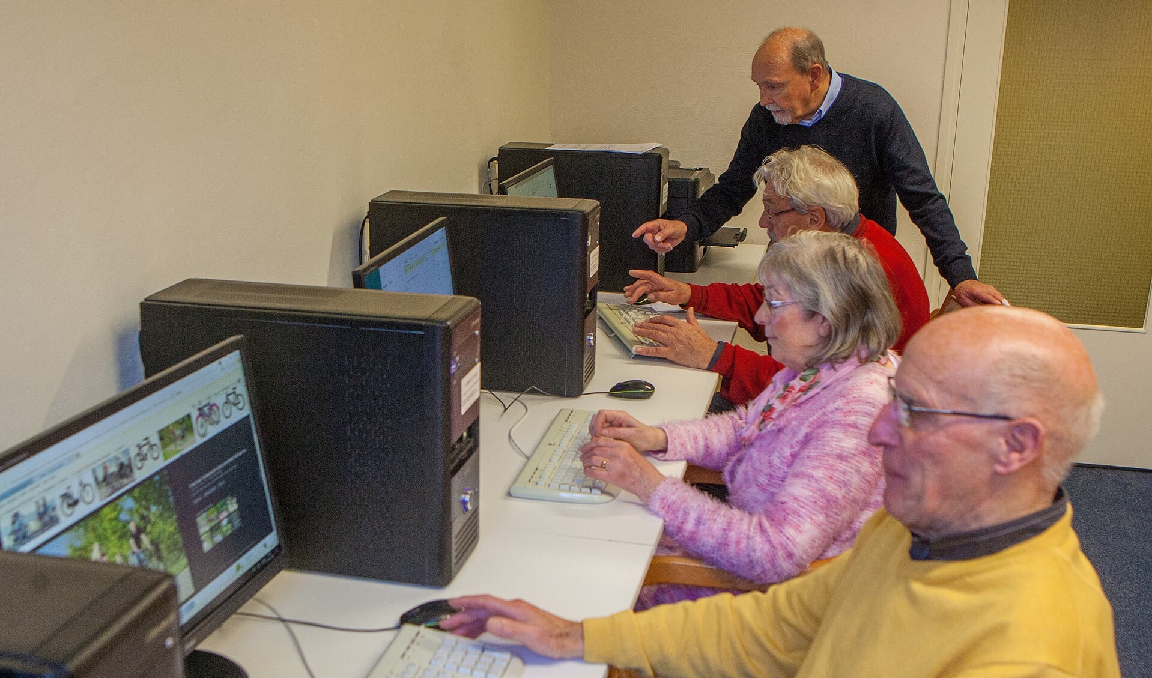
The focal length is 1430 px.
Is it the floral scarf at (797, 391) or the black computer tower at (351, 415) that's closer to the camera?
the black computer tower
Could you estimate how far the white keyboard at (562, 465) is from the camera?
approx. 243.3 centimetres
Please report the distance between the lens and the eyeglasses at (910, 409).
approx. 179.7 centimetres
